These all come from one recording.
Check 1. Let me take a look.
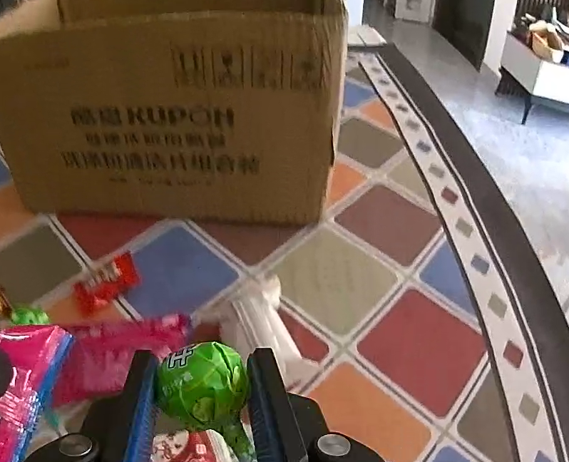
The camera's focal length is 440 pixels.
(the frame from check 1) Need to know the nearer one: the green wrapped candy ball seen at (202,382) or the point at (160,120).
The green wrapped candy ball seen at (202,382) is closer.
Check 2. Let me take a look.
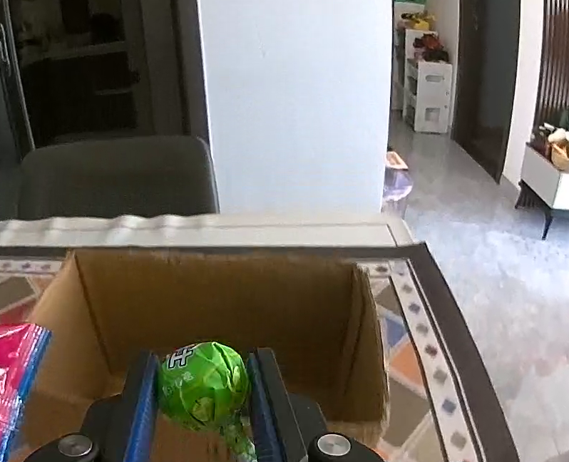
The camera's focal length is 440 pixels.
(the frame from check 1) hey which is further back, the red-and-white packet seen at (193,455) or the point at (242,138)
My answer is the point at (242,138).
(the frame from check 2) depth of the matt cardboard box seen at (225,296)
Roughly 339 millimeters.
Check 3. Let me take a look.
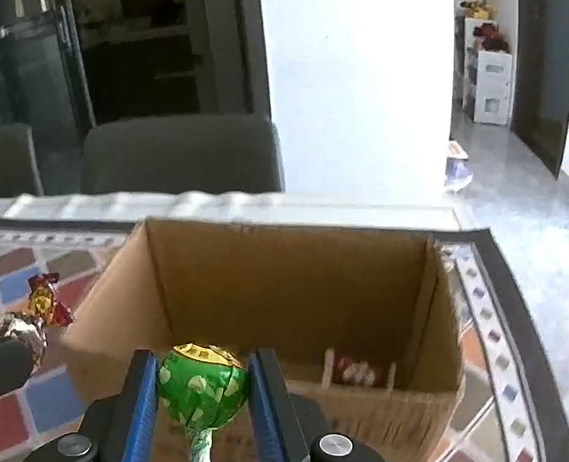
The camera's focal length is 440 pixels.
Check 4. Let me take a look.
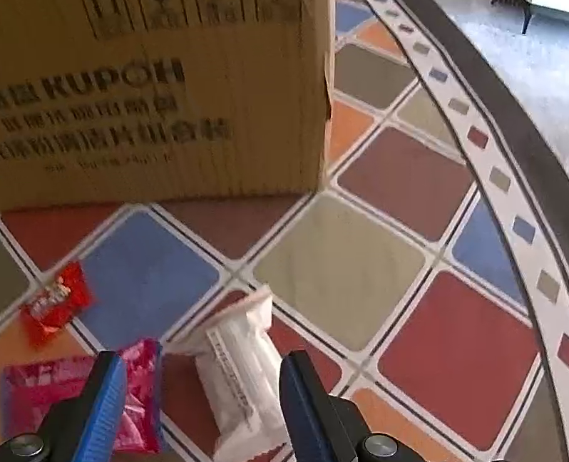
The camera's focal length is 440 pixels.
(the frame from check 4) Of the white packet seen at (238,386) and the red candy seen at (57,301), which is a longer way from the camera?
The red candy is the farther one.
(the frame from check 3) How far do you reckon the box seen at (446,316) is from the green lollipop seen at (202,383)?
Estimated: 195 millimeters.
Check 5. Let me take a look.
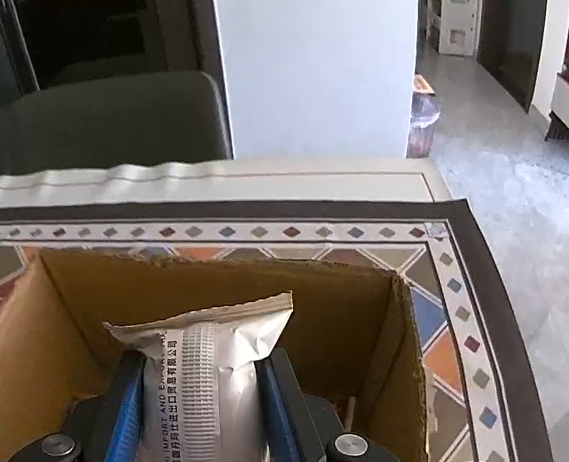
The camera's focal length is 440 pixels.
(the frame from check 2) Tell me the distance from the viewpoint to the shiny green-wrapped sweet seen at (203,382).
Its depth is about 101 millimeters.
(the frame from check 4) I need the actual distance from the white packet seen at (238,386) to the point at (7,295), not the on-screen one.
That's roughly 144 millimeters.
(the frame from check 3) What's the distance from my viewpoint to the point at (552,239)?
Looks like 1867 millimeters.
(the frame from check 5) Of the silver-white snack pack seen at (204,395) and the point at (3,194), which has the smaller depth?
That would be the silver-white snack pack seen at (204,395).
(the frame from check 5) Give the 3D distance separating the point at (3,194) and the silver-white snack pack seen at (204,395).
Just about 635 millimeters.
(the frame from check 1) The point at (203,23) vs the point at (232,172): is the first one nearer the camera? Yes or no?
yes
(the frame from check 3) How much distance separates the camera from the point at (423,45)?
1236 millimeters or so.
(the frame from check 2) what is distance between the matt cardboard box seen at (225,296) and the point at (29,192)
I'd say 553 millimeters.
